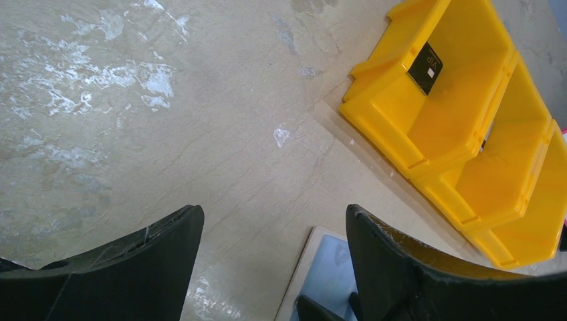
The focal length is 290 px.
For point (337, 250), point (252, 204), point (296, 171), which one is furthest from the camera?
point (337, 250)

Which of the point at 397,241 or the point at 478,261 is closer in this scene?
the point at 397,241

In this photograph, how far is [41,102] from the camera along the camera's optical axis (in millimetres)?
183

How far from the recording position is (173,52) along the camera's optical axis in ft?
0.721

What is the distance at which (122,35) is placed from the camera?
203mm

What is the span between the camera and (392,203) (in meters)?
0.338

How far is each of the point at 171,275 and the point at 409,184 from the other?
12.24 inches

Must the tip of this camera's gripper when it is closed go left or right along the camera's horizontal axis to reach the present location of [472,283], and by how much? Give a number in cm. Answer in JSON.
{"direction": "right", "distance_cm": 4.0}

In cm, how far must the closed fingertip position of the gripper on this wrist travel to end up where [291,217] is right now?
12.9

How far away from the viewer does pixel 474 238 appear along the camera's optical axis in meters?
0.362

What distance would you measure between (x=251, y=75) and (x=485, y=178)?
0.324 meters

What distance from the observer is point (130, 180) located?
0.209 metres

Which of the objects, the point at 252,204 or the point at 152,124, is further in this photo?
the point at 252,204

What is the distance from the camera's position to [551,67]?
20.70 inches

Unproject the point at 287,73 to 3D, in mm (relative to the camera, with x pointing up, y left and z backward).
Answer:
(84, 1, -267)

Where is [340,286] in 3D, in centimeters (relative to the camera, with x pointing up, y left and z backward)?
(-12.9, -5.5, -30.0)

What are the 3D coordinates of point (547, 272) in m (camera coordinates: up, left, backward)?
(-0.209, -0.497, -0.544)

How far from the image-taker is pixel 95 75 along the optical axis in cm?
19.6

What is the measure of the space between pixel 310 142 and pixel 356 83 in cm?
7.3

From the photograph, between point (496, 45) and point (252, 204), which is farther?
point (496, 45)

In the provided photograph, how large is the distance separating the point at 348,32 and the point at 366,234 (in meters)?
0.252

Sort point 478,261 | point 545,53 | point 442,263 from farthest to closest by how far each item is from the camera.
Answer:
point 545,53 > point 478,261 > point 442,263

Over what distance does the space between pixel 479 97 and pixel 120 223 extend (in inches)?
13.74

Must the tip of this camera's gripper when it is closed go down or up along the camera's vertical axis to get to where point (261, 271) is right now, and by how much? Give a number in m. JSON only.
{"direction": "down", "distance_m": 0.074}

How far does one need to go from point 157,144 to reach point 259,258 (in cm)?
13.1

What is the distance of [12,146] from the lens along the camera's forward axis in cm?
17.7

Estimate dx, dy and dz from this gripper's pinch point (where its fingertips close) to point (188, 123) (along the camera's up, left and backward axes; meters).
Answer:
(0.057, 0.071, -0.079)
